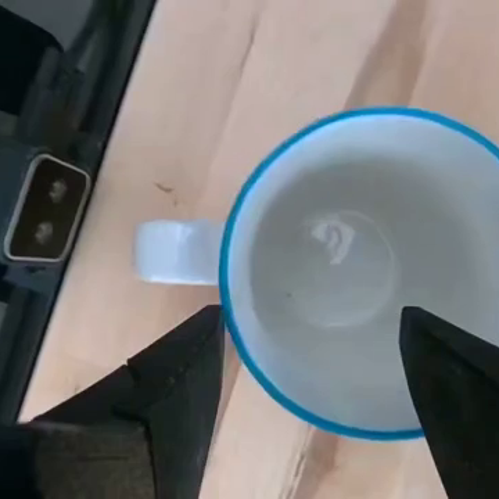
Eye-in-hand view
Lateral shift needed to align the end effector with the white mug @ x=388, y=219?
3.0 centimetres right.

What is the distance between the camera and the white mug?
About 15.5 centimetres.

